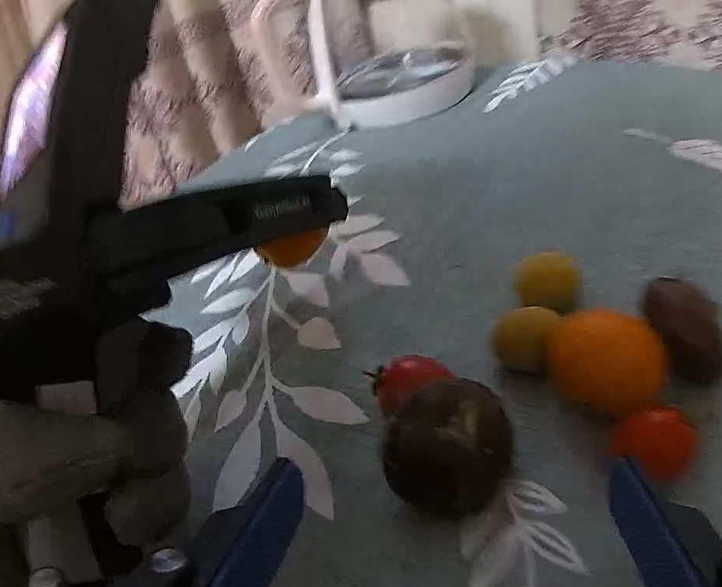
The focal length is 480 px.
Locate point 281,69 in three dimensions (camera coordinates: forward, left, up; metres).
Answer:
(0.396, 0.079, 0.202)

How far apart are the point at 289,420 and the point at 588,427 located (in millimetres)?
119

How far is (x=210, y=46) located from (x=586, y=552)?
83.2 centimetres

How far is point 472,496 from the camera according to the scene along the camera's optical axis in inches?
5.15

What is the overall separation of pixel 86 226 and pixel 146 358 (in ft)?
0.177

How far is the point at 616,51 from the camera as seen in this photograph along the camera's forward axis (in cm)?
43.8

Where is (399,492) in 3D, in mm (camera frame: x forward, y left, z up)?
(139, -10, -62)

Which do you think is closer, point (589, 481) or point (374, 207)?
point (589, 481)

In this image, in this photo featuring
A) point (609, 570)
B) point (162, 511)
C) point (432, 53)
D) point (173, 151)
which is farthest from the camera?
point (173, 151)

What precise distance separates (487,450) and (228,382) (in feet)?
0.460

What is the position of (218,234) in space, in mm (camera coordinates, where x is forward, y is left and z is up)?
(121, 38, 16)

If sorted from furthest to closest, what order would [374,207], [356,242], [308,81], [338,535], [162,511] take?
[308,81] > [374,207] > [356,242] > [338,535] > [162,511]

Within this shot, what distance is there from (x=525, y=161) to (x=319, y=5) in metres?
0.239

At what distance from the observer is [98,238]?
0.103m

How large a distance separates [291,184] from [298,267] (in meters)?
0.138

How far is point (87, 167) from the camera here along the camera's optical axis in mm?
104

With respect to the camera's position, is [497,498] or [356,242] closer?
[497,498]

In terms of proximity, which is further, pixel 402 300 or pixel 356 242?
pixel 356 242

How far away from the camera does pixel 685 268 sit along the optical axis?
0.181 meters

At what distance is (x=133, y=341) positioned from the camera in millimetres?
140

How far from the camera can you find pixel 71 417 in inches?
4.39

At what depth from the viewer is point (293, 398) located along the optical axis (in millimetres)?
204

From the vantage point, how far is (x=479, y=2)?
52.6 cm
